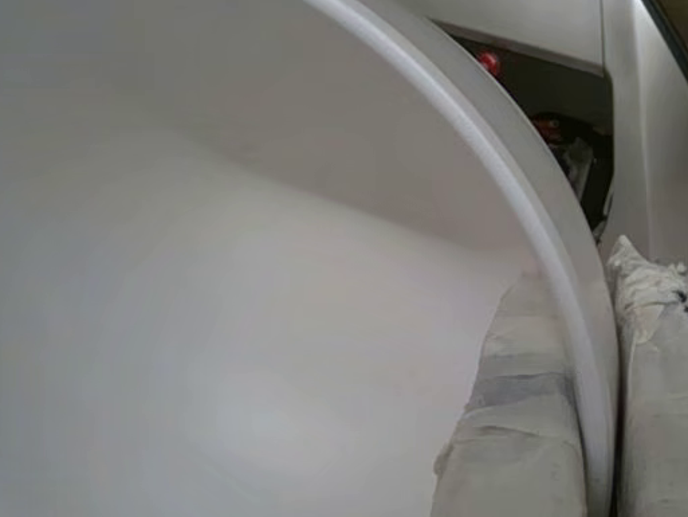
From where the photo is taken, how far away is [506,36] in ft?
2.959

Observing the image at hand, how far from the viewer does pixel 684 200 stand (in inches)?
33.39

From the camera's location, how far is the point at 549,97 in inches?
35.14

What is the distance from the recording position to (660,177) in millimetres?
849

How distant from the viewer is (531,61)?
35.17 inches

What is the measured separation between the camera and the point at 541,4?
2.872ft

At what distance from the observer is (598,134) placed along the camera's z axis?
88.3cm

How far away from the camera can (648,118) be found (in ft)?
2.766

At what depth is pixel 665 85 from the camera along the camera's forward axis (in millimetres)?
835
